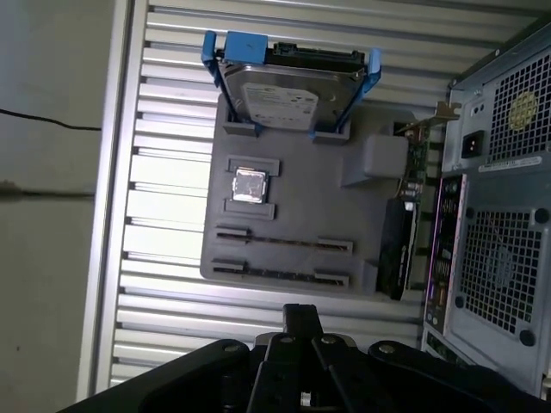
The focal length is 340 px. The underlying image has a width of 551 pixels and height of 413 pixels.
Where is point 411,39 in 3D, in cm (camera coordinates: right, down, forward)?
(15.0, -19.0, 37.4)

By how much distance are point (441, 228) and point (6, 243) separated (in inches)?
54.06

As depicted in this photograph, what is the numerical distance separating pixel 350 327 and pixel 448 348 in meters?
0.099

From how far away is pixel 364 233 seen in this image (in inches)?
14.52

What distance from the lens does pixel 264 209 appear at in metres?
0.361

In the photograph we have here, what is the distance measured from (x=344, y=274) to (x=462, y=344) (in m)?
0.125

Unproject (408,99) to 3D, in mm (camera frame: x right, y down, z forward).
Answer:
(147, -123, 375)

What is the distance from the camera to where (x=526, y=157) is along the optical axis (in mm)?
244

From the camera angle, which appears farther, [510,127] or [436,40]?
[436,40]

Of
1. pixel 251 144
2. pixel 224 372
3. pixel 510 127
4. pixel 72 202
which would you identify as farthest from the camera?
pixel 72 202

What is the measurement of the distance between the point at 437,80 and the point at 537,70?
0.122 m

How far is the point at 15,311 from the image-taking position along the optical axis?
1165 mm

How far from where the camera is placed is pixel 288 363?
0.095 meters

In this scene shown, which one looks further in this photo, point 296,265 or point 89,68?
point 89,68

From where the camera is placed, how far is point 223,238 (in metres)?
0.354

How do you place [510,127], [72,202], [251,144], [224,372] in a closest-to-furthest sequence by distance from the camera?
[224,372], [510,127], [251,144], [72,202]

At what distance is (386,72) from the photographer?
37.5cm

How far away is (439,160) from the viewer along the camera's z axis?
0.376 meters

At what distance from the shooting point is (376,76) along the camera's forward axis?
217 mm

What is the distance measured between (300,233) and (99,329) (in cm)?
25.4

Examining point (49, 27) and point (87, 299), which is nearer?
point (87, 299)

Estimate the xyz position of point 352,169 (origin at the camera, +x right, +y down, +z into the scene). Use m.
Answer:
(0.071, -0.037, 0.315)

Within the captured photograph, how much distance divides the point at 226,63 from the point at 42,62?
1.309 metres
